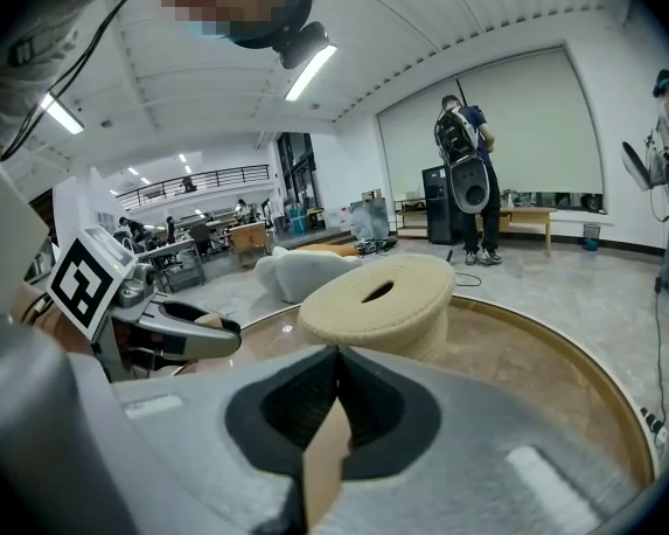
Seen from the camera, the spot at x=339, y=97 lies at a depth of 2627 mm.
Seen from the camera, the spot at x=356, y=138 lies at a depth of 3432 mm.
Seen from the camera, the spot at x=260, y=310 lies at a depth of 1493 mm.
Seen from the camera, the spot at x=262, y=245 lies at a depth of 3169 mm.
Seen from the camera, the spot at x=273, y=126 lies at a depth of 3004 mm.
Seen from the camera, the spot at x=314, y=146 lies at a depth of 4717 mm.
